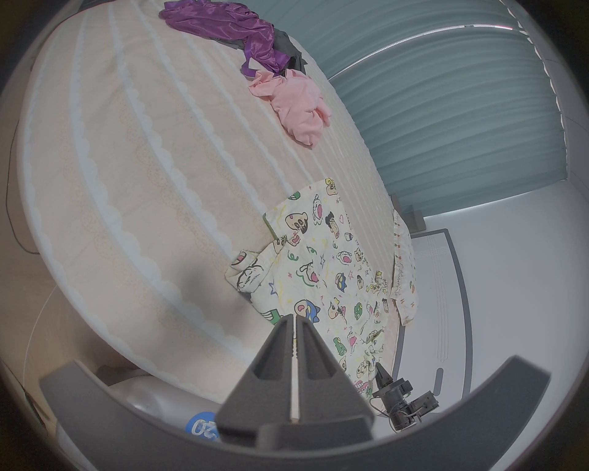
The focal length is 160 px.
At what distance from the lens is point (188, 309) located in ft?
0.420

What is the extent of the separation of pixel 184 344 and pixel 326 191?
365 millimetres

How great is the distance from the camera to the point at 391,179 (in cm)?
141.3

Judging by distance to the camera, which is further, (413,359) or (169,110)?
(413,359)

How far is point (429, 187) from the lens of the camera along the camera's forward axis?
1.266m

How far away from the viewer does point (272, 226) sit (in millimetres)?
228

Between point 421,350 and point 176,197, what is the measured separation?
1.258 meters

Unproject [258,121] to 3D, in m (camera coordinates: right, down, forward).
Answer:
(-0.066, -0.213, 0.253)

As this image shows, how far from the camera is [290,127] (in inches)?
11.66

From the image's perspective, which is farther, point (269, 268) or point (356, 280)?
point (356, 280)

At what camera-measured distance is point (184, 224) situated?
0.142 metres

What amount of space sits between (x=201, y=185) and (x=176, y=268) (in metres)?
0.095

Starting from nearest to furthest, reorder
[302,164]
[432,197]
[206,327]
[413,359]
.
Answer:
[206,327]
[302,164]
[413,359]
[432,197]

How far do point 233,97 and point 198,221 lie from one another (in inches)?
9.62

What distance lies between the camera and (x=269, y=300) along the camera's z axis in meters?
0.180

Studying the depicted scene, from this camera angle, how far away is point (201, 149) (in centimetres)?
16.8

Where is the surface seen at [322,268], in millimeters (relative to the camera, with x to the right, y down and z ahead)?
(54, 63, 296)

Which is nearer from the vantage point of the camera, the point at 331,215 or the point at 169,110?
the point at 169,110

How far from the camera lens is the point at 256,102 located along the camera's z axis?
0.853 feet

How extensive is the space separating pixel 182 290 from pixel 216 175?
138 mm

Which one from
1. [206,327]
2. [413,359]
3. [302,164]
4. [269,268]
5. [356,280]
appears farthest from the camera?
[413,359]

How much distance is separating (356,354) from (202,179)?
46.3 cm

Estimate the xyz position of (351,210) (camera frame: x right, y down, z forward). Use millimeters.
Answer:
(176, -77, 467)
